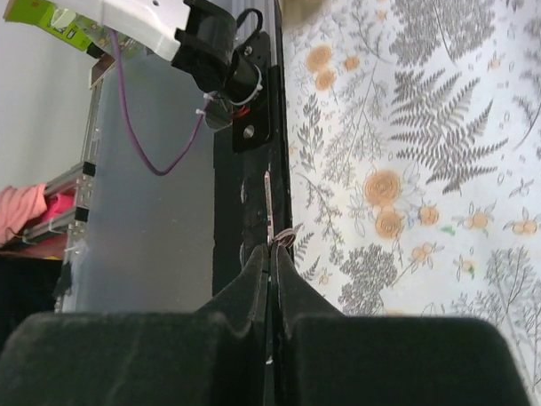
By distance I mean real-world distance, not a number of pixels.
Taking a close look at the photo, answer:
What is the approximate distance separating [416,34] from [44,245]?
93.7 centimetres

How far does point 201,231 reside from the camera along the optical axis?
20.50 inches

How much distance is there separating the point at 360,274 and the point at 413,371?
0.340m

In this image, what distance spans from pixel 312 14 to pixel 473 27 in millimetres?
228

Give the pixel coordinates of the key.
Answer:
(268,203)

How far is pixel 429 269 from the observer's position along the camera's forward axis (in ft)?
1.046

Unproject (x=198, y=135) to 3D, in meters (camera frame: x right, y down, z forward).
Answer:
(-0.121, -0.114, 0.591)

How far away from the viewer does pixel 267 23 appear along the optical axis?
22.08 inches

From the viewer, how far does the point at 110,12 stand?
1.257 feet

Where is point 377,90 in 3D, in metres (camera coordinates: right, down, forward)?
(0.125, -0.131, 0.405)

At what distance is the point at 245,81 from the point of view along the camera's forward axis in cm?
49.0

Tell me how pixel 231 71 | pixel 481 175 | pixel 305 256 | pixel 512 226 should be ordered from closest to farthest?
pixel 512 226, pixel 481 175, pixel 305 256, pixel 231 71

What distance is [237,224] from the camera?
0.480 metres

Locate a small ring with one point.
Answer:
(283, 236)

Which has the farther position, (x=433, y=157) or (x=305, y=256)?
(x=305, y=256)

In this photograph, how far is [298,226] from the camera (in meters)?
0.419

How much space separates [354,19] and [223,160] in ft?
0.865

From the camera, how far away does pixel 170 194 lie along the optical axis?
1.944ft

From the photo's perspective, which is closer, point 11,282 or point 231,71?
point 231,71
